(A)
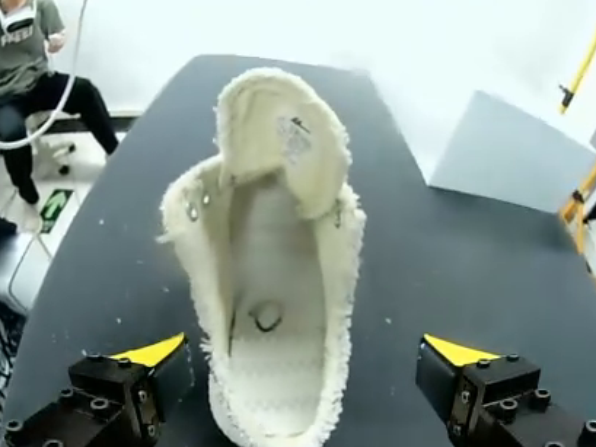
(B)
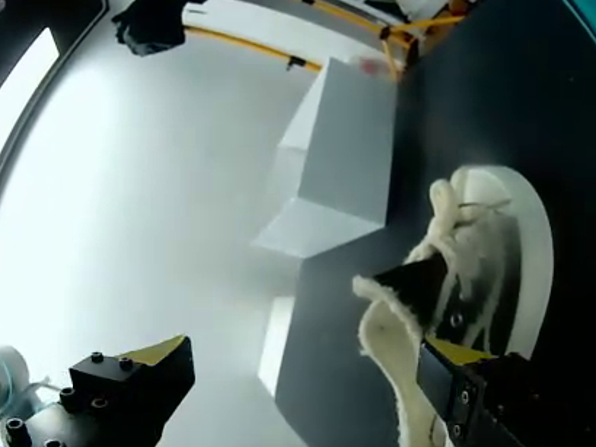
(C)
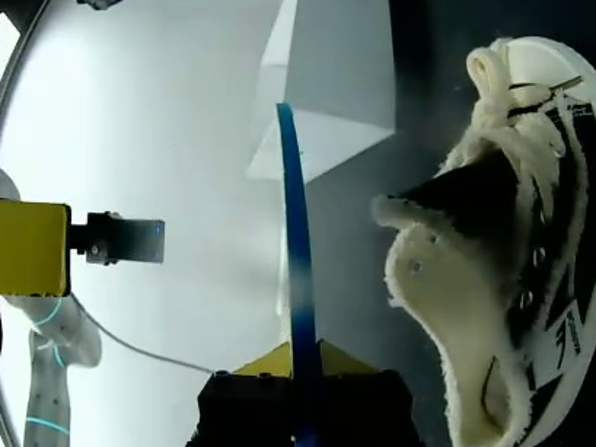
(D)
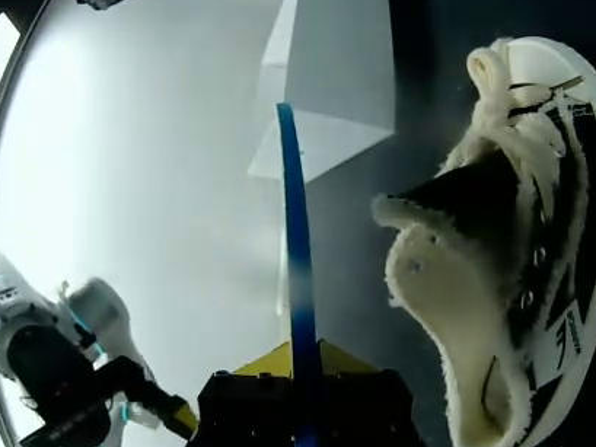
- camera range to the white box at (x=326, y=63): 335 mm.
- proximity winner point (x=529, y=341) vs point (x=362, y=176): Point (x=529, y=341).
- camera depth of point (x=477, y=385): 157 mm.
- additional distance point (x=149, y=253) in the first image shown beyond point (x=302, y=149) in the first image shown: 50 mm.
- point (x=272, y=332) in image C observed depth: 1538 mm.
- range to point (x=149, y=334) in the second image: 1366 mm.
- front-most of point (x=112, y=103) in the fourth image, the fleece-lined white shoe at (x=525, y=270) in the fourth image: The fleece-lined white shoe at (x=525, y=270) in the fourth image.
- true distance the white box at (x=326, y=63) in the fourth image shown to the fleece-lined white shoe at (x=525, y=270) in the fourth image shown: 327 mm.
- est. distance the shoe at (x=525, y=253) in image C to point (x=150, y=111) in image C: 1663 mm.
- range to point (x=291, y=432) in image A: 147 mm.
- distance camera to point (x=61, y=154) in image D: 1275 mm.
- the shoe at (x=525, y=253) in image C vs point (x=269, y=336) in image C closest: The shoe at (x=525, y=253) in image C.
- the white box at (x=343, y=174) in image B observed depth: 447 mm.
